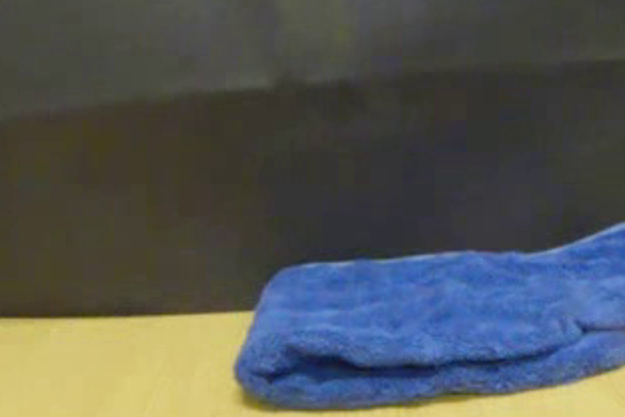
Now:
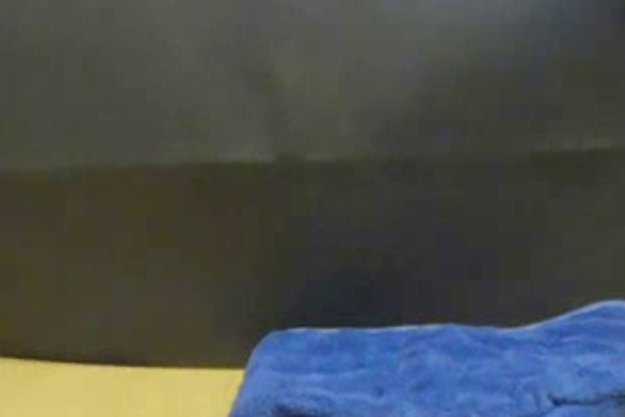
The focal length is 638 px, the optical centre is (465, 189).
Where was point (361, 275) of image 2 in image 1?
[374, 205]
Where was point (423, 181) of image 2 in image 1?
[433, 103]
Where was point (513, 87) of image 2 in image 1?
[523, 1]
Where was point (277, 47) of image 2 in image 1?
out of view
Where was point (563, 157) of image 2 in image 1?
[580, 73]
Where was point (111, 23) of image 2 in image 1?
out of view
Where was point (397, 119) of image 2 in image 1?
[402, 38]
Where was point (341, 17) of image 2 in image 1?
out of view
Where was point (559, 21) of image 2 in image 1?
out of view
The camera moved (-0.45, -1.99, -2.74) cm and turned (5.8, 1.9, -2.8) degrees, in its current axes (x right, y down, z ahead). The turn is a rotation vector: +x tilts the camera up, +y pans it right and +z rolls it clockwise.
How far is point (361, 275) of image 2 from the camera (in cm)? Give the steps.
In image 1: (374, 205)
Lens distortion: too large to triangulate
Estimated depth ≈ 51.9 cm
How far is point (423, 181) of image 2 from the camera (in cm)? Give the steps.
In image 1: (433, 103)
Lens distortion: too large to triangulate
Estimated depth ≈ 52.3 cm
